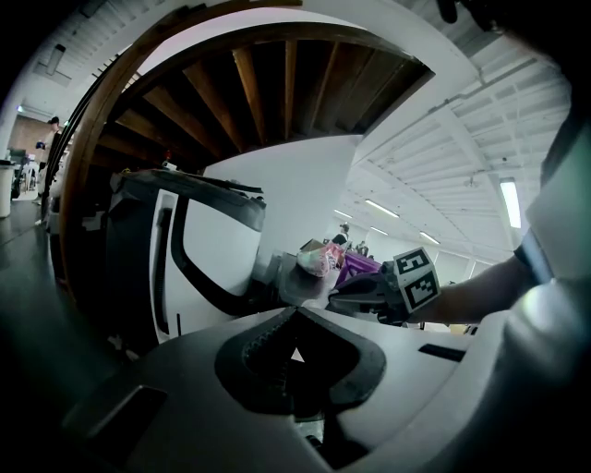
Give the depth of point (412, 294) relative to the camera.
169 mm
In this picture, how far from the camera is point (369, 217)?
4577 mm
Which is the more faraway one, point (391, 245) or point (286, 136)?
point (391, 245)
